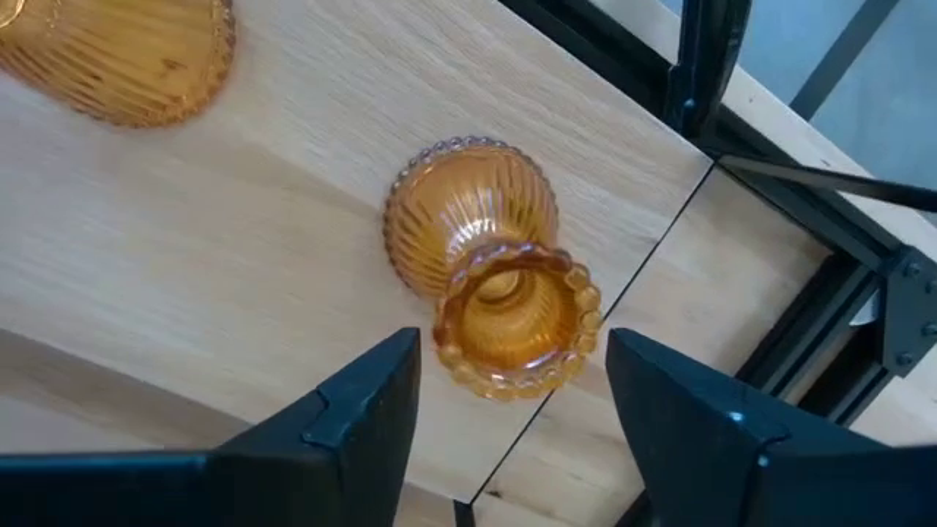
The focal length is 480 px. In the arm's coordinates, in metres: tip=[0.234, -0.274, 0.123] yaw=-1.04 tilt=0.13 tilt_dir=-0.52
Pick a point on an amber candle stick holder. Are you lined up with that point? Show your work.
Amber candle stick holder: at (470, 212)
Where the gripper would land: (518, 338)
Error right in the picture ≈ -0.007 m
Error up in the picture ≈ 0.023 m
Picture right, in the arm's axes = (cos(yaw), sin(yaw)) = (cos(-1.04), sin(-1.04)) = (0.506, -0.862)
Picture up, in the arm's axes = (-sin(yaw), cos(yaw)) = (0.862, 0.506)
Move = error right * picture right + error up * picture up = -0.007 * (0.506, -0.862) + 0.023 * (0.862, 0.506) = (0.016, 0.018) m
Goal = tip + move = (0.234, -0.274) + (0.016, 0.018) = (0.250, -0.256) m
Length of the move = sqrt(0.016^2 + 0.018^2) = 0.024 m
Lined up (within 0.02 m)? 0.024 >= 0.02, so no
